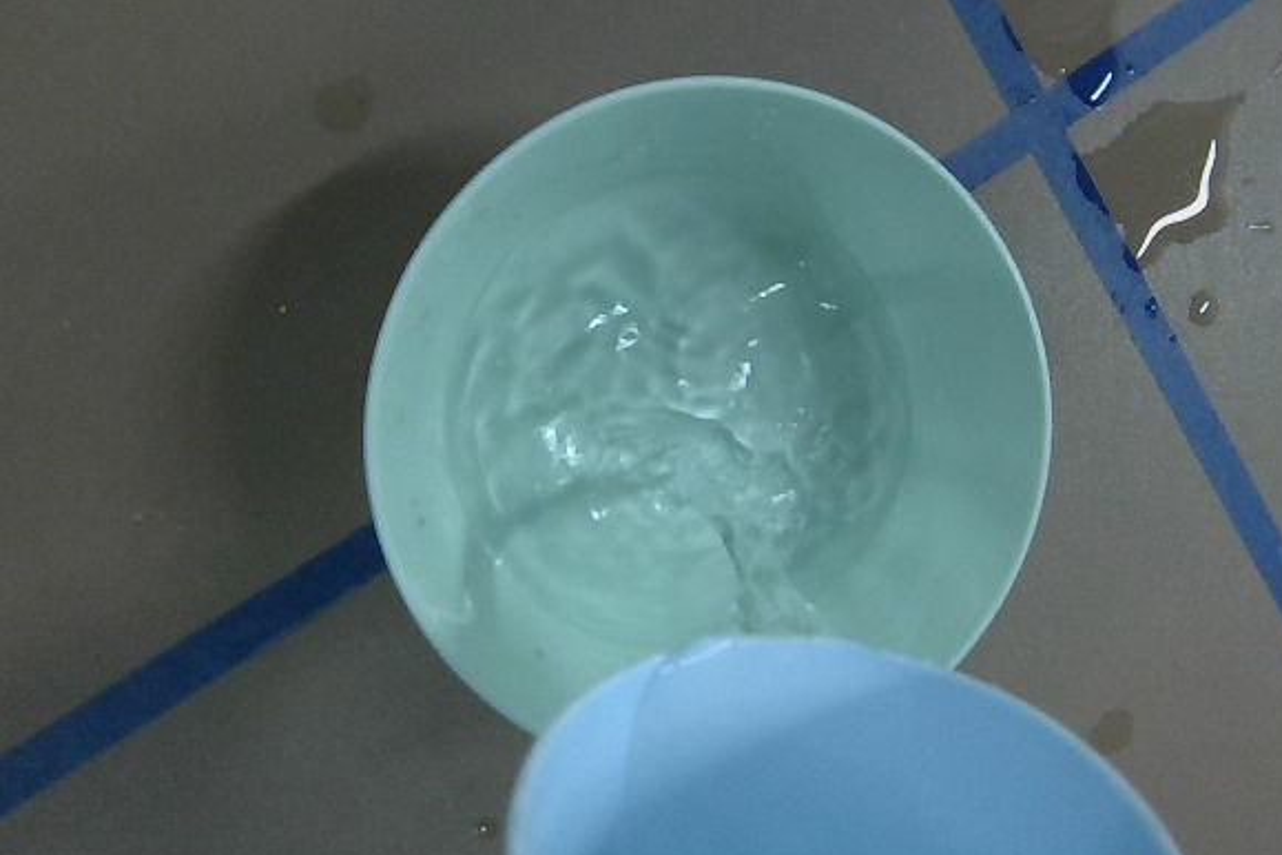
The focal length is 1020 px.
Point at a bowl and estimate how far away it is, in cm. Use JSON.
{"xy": [711, 371], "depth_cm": 21.5}
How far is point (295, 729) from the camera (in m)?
0.20
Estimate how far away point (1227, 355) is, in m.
0.25
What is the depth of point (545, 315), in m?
0.20
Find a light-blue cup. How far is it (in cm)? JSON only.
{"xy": [740, 776], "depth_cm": 16.3}
